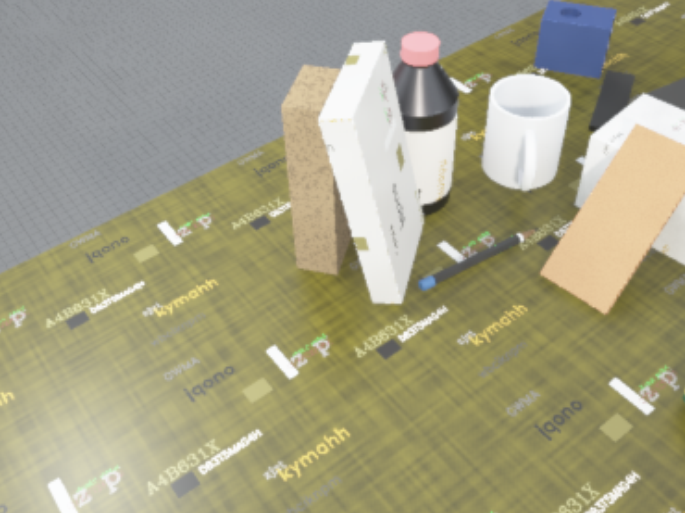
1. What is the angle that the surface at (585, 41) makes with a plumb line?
approx. 0 degrees
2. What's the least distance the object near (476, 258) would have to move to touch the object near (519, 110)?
approx. 34 mm
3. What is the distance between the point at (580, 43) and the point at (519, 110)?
approx. 146 mm
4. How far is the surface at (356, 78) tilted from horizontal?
approx. 11 degrees
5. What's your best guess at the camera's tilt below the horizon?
approx. 47 degrees
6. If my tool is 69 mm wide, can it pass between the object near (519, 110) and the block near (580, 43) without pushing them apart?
yes
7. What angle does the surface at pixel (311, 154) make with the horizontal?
approx. 90 degrees
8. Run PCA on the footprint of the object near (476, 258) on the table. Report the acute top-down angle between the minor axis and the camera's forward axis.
approx. 31 degrees
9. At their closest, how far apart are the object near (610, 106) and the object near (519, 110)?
approx. 57 mm
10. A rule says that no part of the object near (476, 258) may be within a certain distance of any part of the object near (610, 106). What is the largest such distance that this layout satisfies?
approx. 161 mm
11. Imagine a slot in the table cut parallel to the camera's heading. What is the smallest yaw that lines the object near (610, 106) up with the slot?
approx. 25 degrees
